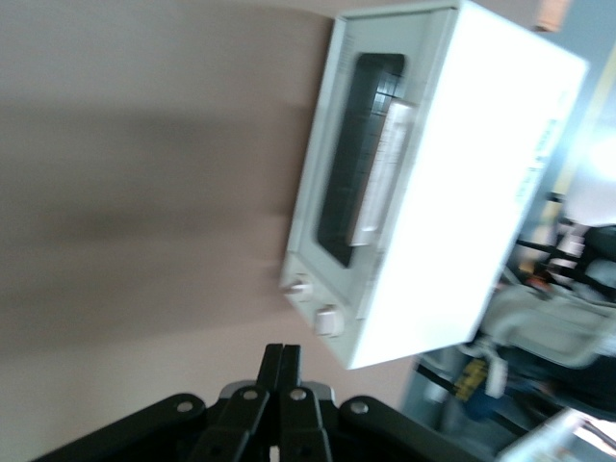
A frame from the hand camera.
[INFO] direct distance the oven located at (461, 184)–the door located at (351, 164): 11.7 cm.
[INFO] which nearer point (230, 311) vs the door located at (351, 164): The door located at (351, 164).
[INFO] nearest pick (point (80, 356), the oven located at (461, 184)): The oven located at (461, 184).
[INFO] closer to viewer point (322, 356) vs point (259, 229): Point (259, 229).
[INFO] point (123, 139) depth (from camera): 38.6 cm.
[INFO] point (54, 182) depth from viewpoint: 37.0 cm.
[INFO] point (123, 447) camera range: 8.5 cm.
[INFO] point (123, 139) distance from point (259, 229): 20.2 cm.
